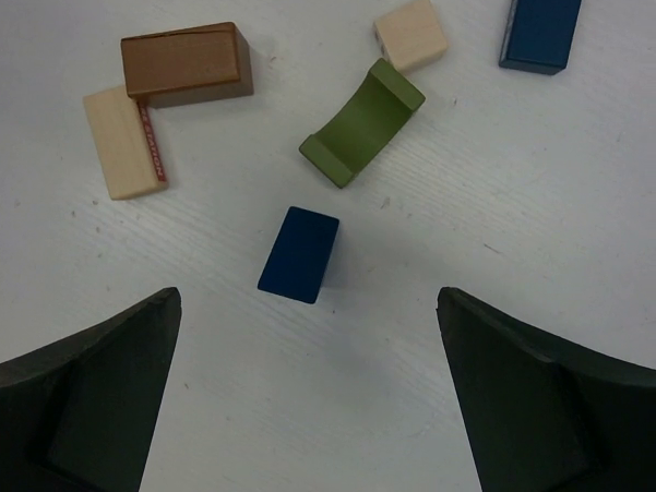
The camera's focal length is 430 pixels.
<question>After a vertical cut through the gripper's center, which piece, left or right, should I keep to hold on to the long dark blue block at <545, 7>? Format: JSON</question>
<answer>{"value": "right"}</answer>
<question>Suppose the robot picks up the pale tan block at <121, 126>, then the olive green block at <342, 148>. Which way does its hand move between the picks, left or right? Format: JSON</question>
<answer>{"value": "right"}</answer>
<question>If a box is put right beside the olive green block at <342, 148> on its right-hand side in the picture, is it horizontally closer to the reddish brown block at <201, 63> than the olive green block at <342, 148> is? Format: JSON</question>
<answer>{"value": "no"}</answer>
<question>Someone told to hand over the left one of the reddish brown block at <201, 63> and the long dark blue block at <545, 7>, as seen in this photo, gives the reddish brown block at <201, 63>. Was that wrong? Format: JSON</question>
<answer>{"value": "no"}</answer>
<question>If the small blue block at <298, 260> and the pale tan block at <121, 126> swapped places, would the small blue block at <298, 260> end up farther left in the picture? Format: JSON</question>
<answer>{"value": "yes"}</answer>
<question>If fog creeps into the image from the top edge, which of the long dark blue block at <545, 7> or the olive green block at <342, 148> is swallowed first? Format: JSON</question>
<answer>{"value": "the long dark blue block"}</answer>
